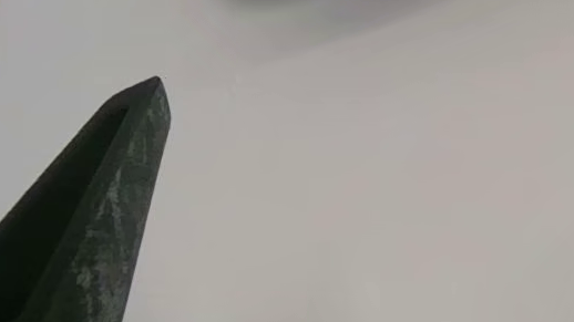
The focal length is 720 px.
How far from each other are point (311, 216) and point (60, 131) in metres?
0.190

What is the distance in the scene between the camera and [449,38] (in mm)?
432

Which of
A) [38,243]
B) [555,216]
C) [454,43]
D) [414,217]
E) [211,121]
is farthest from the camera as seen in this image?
[211,121]

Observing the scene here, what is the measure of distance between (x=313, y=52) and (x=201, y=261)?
149 mm

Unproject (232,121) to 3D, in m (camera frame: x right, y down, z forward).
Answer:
(-0.032, -0.025, 0.452)

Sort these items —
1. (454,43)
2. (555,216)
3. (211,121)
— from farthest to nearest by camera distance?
(211,121) > (454,43) > (555,216)

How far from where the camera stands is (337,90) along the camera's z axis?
43.9 centimetres

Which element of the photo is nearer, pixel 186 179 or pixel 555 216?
pixel 555 216

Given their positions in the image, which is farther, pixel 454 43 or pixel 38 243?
pixel 454 43

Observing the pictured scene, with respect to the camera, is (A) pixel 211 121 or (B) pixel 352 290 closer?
(B) pixel 352 290

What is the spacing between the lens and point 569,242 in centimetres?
35.1

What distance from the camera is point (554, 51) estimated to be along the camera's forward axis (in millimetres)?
404

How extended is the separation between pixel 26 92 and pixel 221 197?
182 millimetres

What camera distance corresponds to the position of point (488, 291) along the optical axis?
35.3 cm

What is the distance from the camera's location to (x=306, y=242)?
398 millimetres

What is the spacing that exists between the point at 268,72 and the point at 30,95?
17.2 cm

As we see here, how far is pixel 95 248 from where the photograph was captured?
9.3 centimetres

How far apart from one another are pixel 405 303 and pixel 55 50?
1.040 feet

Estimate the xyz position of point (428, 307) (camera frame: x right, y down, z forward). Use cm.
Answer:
(7.2, 7.4, 35.9)

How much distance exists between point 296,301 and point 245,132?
115 millimetres

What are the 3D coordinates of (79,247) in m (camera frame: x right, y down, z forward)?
(-0.024, 0.010, 0.088)

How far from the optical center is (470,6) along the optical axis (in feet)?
1.438

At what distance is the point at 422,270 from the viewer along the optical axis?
0.369 meters
